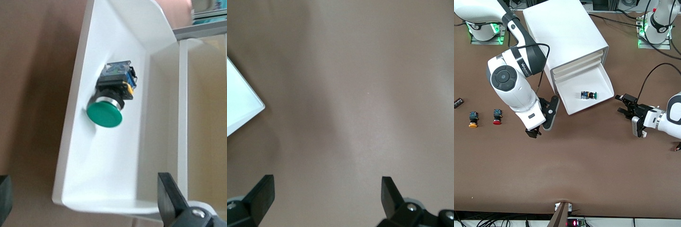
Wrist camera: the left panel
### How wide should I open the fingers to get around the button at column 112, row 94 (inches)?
1.7

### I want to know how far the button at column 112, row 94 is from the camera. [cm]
26.4

